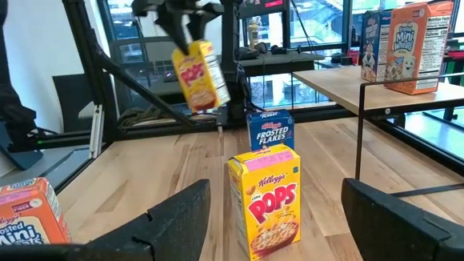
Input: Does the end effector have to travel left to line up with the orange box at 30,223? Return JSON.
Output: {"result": true}
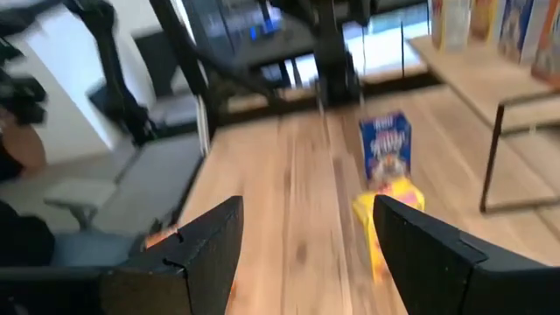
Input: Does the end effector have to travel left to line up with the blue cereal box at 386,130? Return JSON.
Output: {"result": false}
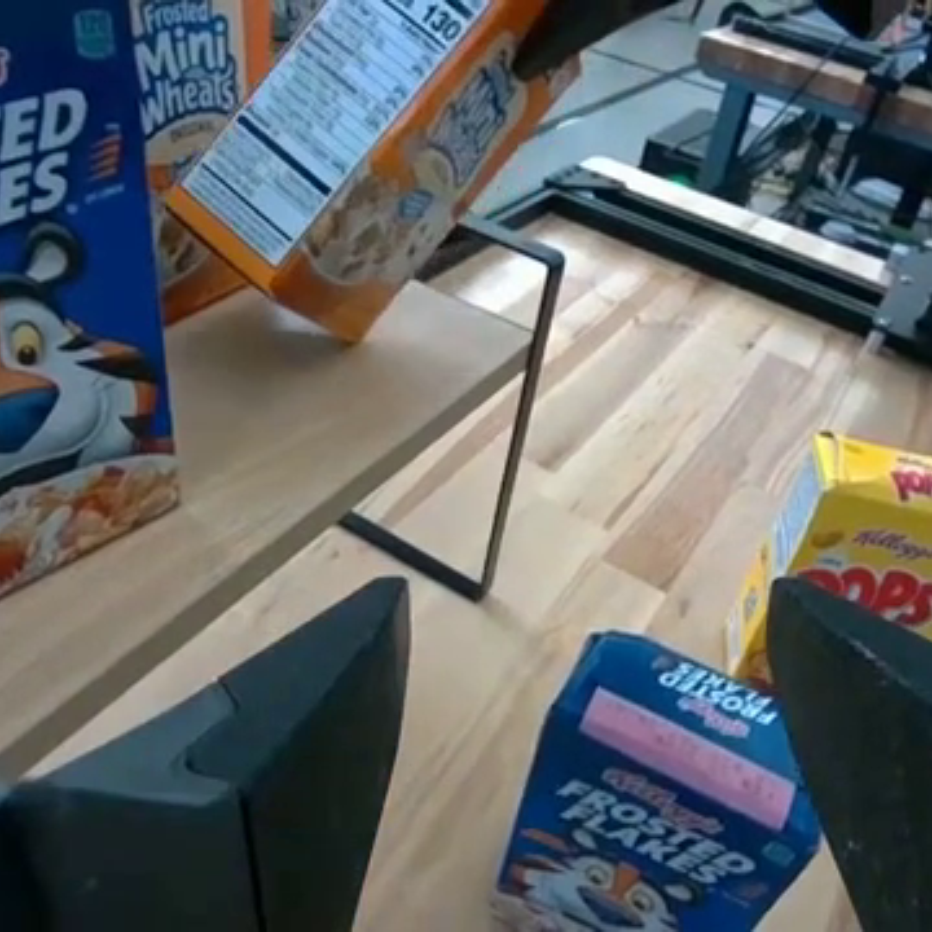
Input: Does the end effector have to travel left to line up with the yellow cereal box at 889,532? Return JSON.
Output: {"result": false}
